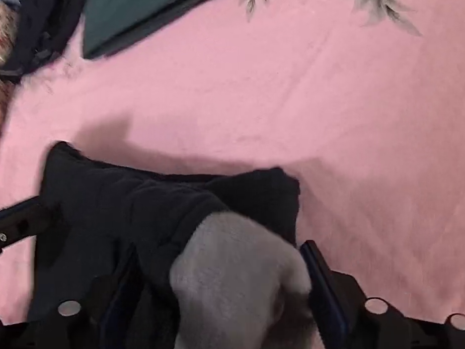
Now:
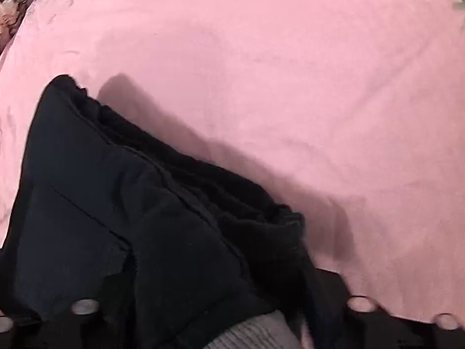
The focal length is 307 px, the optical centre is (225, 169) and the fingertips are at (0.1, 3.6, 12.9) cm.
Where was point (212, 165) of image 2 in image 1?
[192, 174]
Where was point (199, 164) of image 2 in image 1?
[180, 175]
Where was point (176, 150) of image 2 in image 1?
[161, 174]
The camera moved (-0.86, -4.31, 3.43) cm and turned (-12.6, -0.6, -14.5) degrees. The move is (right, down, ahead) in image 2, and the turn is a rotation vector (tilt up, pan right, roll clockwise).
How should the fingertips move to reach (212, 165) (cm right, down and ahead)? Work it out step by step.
Match in image 1: (192, 174)
Lens distortion: small
Without the rotation = (192, 174) rotated by (12.6, 0.6, 14.5) degrees = (203, 98)
Disparity in y = 98 - 165 = -67 px
Pixels from centre = 98 - 169 = -71 px
Depth = (focal length · move down - pixels from centre · move ahead) / disparity = (307 · (-4.31) - (-71) · 3.43) / (-67) = (-1323.17 - (-243.53)) / (-67) = -1079.64 / (-67) = 16.1 cm
Right of the camera = (x - centre x) · depth / focal length = (212 - 225) · 16.1 / 307 = -0.7 cm
Down from the camera = (y - centre y) · depth / focal length = (165 - 169) · 16.1 / 307 = -0.2 cm
Offset = (right, down, depth) - fingertips = (-0.7, -0.2, 16.1) - (0.1, 3.6, 12.9) = (-0.8, -3.8, 3.2) cm
Between the fingers? no
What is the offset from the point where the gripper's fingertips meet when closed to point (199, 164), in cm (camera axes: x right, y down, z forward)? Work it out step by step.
Match in image 1: (180, 175)
Lens distortion: small
Without the rotation = (180, 175) rotated by (12.6, 0.6, 14.5) degrees = (191, 96)
Disparity in y = 96 - 164 = -68 px
Pixels from centre = 96 - 169 = -73 px
Depth = (focal length · move down - pixels from centre · move ahead) / disparity = (307 · (-4.31) - (-73) · 3.43) / (-68) = (-1323.17 - (-250.39)) / (-68) = -1072.78 / (-68) = 15.8 cm
Right of the camera = (x - centre x) · depth / focal length = (199 - 225) · 15.8 / 307 = -1.3 cm
Down from the camera = (y - centre y) · depth / focal length = (164 - 169) · 15.8 / 307 = -0.3 cm
Offset = (right, down, depth) - fingertips = (-1.3, -0.3, 15.8) - (0.1, 3.6, 12.9) = (-1.4, -3.9, 2.9) cm
Between the fingers? no
